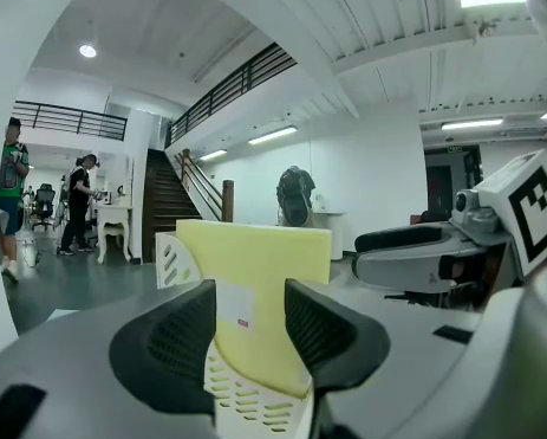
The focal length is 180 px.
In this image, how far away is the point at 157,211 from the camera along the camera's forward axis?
289.4 cm

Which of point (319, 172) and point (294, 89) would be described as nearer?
point (294, 89)

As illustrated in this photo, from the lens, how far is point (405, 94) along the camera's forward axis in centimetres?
212.7

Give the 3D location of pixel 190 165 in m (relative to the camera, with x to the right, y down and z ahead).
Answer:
(-2.084, -1.349, 4.064)

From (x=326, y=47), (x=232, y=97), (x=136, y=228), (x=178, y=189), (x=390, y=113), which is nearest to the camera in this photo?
(x=326, y=47)

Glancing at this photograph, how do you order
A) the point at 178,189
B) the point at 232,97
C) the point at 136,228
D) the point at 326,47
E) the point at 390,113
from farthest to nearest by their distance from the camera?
the point at 178,189 → the point at 232,97 → the point at 390,113 → the point at 136,228 → the point at 326,47

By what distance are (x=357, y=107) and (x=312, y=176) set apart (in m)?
1.501

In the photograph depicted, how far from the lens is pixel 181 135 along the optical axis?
4.573 metres

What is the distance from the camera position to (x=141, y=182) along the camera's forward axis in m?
1.910

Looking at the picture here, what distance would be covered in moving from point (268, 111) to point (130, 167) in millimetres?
2413

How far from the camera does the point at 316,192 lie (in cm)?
333.8

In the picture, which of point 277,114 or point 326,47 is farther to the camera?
point 277,114

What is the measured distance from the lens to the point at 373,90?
2157mm

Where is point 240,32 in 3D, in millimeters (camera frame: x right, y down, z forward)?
(-822, -5562, 3583)

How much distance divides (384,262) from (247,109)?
10.413ft

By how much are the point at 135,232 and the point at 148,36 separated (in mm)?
5810

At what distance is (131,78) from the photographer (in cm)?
367.6

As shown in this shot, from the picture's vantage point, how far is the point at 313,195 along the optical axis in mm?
3377

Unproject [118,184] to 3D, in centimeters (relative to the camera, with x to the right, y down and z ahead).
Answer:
(-292.2, -58.9, 261.2)

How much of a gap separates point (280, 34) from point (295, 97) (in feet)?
3.743

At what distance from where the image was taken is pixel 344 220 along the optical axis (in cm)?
305.7

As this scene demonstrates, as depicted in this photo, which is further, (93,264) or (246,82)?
(246,82)

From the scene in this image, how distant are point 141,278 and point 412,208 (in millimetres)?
3680
